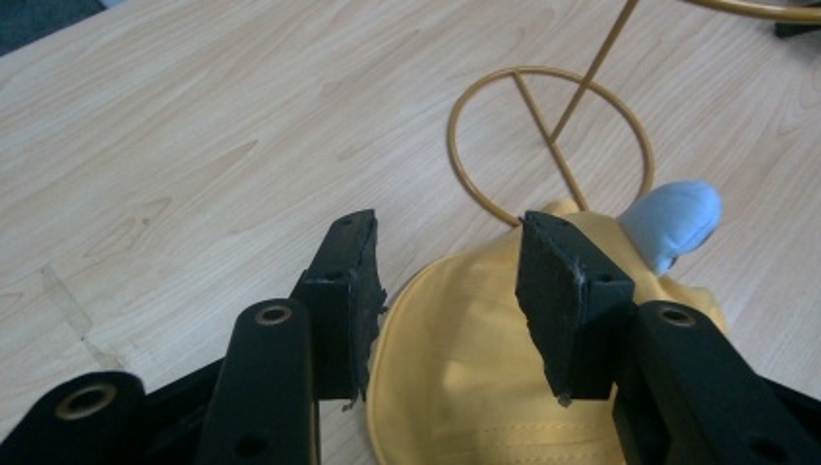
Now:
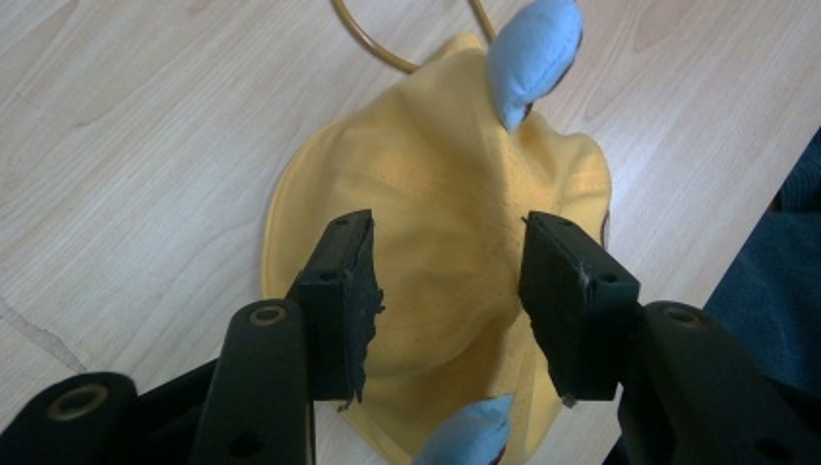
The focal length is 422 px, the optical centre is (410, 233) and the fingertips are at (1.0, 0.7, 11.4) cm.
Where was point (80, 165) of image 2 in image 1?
[225, 264]
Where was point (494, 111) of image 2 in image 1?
[643, 259]
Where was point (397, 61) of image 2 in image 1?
[503, 214]
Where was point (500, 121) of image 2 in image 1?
[650, 267]
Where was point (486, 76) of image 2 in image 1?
[627, 233]
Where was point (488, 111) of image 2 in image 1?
[636, 258]
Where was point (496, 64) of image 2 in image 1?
[644, 223]
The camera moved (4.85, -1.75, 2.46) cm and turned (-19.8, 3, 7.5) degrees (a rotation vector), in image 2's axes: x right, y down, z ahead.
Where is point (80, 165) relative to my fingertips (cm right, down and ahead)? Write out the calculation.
Same point in image 1: (225, 264)
Lens distortion: small
Without the rotation = (225, 264) rotated by (19.8, -3, -7.5) degrees = (189, 142)
Parallax in x = 189 - 80 = 109 px
Pixels from centre = 189 - 410 = -221 px
Depth = (focal length * move right - pixels from centre * move ahead) / parallax = (422 * 4.85 - (-221) * 2.46) / 109 = (2046.7 - (-543.66)) / 109 = 2590.36 / 109 = 23.8 cm
Right of the camera ~ -18.9 cm
Down from the camera ~ -3.8 cm
From the fingertips = (right, down, depth) - fingertips = (-18.9, -3.8, 23.8) - (1.0, 0.7, 11.4) = (-19.9, -4.5, 12.4) cm
Between the fingers? no
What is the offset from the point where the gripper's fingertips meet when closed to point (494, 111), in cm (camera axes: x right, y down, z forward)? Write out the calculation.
Same point in image 1: (643, 259)
Lens distortion: small
Without the rotation = (643, 259) rotated by (19.8, -3, -7.5) degrees = (618, 81)
Parallax in x = 618 - 494 = 124 px
Pixels from centre = 618 - 410 = 208 px
Depth = (focal length * move right - pixels from centre * move ahead) / parallax = (422 * 4.85 - 208 * 2.46) / 124 = (2046.7 - 511.68) / 124 = 1535.02 / 124 = 12.4 cm
Right of the camera = (x - centre x) * depth / focal length = (494 - 410) * 12.4 / 422 = 2.5 cm
Down from the camera = (y - centre y) * depth / focal length = (111 - 233) * 12.4 / 422 = -3.6 cm
From the fingertips = (right, down, depth) - fingertips = (2.5, -3.6, 12.4) - (1.0, 0.7, 11.4) = (1.5, -4.3, 1.0) cm
Between the fingers? no
